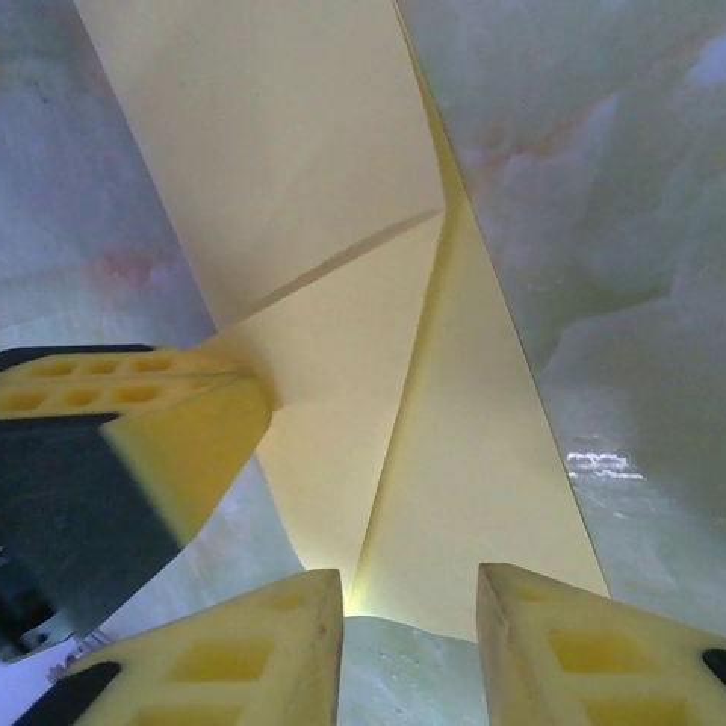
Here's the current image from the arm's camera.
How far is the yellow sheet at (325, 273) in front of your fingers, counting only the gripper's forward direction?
6.4 centimeters
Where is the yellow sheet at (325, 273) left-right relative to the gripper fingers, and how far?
1.9 centimeters to the left
